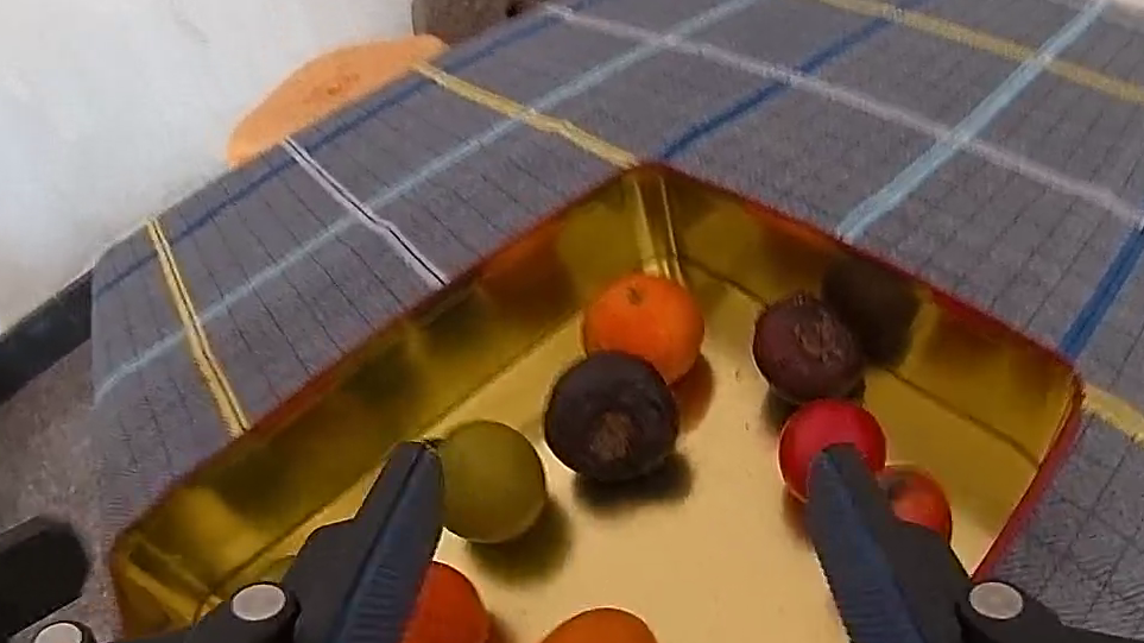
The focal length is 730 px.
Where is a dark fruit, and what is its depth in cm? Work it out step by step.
Position in the image: (612, 423)
Edges: (545, 417), (678, 417)
Apparent size = 678 − 545 = 133 px
Real size ≈ 3.9 cm
Distance from the camera = focal length × real size ÷ apparent size = 730 × 3.9 ÷ 133 = 21.4 cm
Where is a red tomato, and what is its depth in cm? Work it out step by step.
Position in the image: (822, 423)
Edges: (779, 462), (878, 424)
Apparent size = √((878 − 779)² + (462 − 424)²) = 106 px
Real size ≈ 2.9 cm
Distance from the camera = focal length × real size ÷ apparent size = 730 × 2.9 ÷ 106 = 20.0 cm
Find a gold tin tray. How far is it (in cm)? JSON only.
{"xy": [710, 552], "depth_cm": 19.7}
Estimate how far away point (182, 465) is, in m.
0.256
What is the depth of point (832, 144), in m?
0.332
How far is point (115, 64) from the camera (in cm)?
122.3
